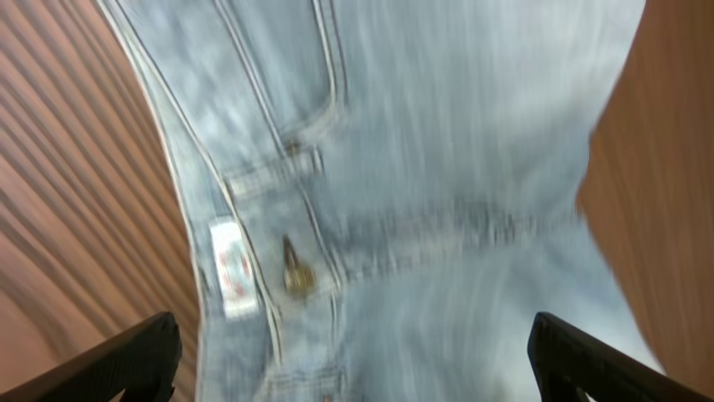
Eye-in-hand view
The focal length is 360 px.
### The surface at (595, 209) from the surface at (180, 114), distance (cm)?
34.1

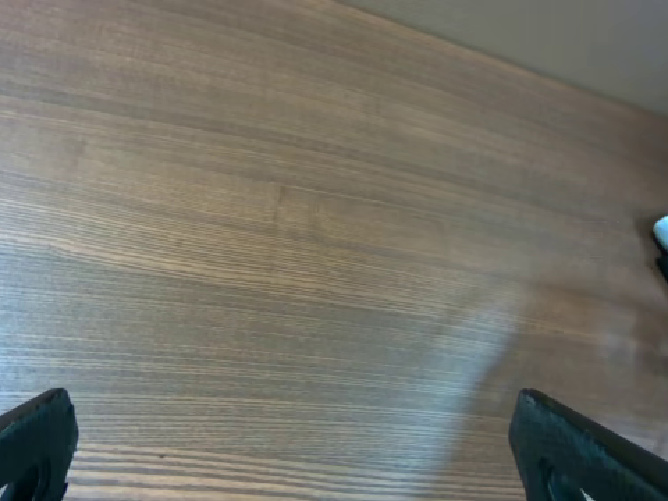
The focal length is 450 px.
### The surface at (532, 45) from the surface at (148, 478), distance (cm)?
64.4

